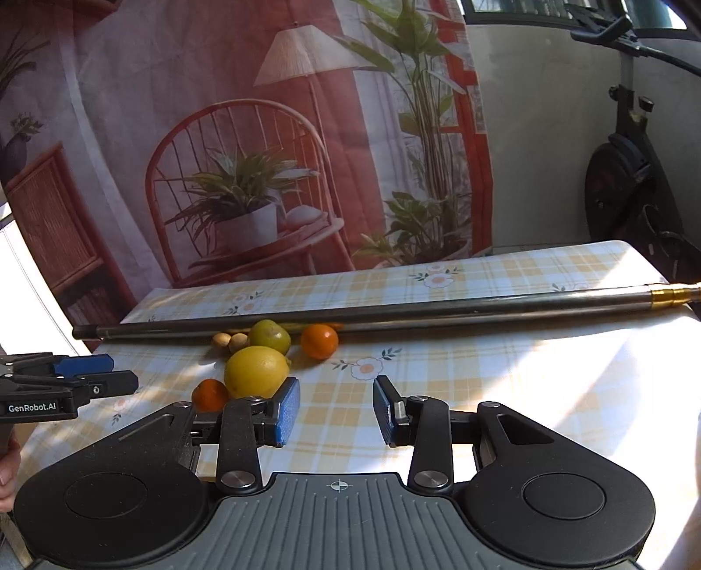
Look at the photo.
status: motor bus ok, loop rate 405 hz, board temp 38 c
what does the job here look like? probably picking up or sorting items on the table
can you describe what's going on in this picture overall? a black gripper is held over a table with a checked, flowery cloth, where some round fruit sits next to long metal poles. behind the table hangs a fabric printed with a chair, a lamp and potted plants. an exercise bike stands off to the right, and part of another device and a hand show at the left edge.
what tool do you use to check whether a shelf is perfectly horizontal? a spirit level
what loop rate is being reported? 405 hz
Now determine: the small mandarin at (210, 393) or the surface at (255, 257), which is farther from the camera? the surface at (255, 257)
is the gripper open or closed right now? it's open, with a wide gap between the jaws.
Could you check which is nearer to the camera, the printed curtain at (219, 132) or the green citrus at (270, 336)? the green citrus
